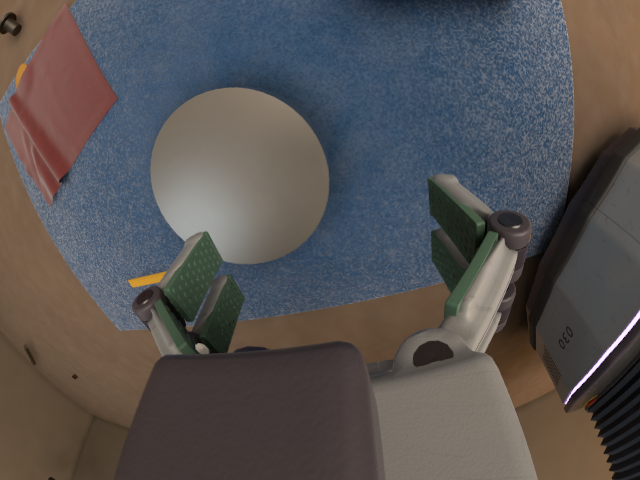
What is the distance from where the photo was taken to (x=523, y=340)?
1.755 ft

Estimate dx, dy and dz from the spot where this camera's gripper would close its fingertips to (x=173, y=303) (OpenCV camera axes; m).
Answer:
(-0.063, 0.023, -0.039)

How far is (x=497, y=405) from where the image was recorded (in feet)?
0.101

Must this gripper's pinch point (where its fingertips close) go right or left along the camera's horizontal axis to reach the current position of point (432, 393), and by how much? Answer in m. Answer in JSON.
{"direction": "right", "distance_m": 0.017}

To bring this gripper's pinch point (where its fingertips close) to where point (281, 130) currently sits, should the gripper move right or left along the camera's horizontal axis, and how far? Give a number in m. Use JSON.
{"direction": "left", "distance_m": 0.038}

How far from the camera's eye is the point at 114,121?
24.9cm

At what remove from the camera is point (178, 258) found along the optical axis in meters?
0.112

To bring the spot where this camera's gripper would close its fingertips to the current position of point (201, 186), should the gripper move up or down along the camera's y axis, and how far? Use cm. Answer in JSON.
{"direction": "up", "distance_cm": 6.0}

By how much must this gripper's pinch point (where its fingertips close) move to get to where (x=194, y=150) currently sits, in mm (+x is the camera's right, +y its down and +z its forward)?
(-128, -93, 101)

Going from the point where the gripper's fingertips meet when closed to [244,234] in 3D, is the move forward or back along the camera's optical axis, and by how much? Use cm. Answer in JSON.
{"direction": "forward", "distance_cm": 15.4}

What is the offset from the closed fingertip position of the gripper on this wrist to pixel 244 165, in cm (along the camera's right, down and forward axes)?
(-7.6, -7.6, 11.1)

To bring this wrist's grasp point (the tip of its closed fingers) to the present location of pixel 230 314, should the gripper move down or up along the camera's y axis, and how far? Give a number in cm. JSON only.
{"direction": "down", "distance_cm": 3.8}

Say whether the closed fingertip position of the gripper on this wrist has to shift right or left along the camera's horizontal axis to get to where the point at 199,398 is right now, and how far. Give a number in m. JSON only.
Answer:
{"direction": "left", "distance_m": 0.016}

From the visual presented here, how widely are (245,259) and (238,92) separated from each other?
0.187 meters

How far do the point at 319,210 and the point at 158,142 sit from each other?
18.8cm

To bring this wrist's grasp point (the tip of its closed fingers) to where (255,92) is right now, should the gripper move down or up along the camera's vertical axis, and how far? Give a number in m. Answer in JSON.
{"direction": "up", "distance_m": 0.136}

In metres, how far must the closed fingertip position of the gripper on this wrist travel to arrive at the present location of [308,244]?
0.216

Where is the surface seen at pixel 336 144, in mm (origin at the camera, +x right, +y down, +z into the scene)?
(18, -105, 280)

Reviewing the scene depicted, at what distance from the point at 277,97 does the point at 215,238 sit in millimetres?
170

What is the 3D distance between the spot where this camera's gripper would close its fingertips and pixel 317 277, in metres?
0.251
